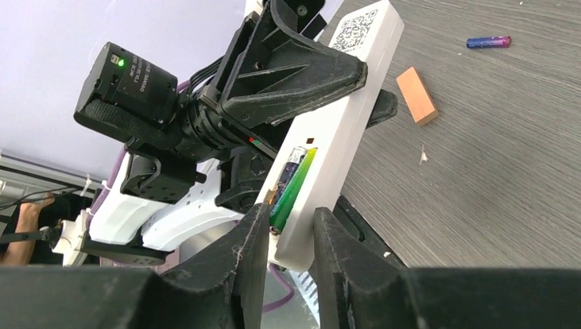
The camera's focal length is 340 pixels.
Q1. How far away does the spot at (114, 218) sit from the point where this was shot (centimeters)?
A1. The spot at (114, 218) sits about 41.8cm away.

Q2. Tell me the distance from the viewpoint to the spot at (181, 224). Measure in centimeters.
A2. About 44.9cm from the camera.

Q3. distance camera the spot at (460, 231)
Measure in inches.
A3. The depth is 12.8in.

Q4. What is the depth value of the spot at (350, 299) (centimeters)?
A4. Approximately 5.6cm.

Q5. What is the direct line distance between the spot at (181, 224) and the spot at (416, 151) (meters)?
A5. approx 0.307m

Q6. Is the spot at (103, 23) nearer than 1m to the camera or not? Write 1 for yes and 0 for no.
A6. 1

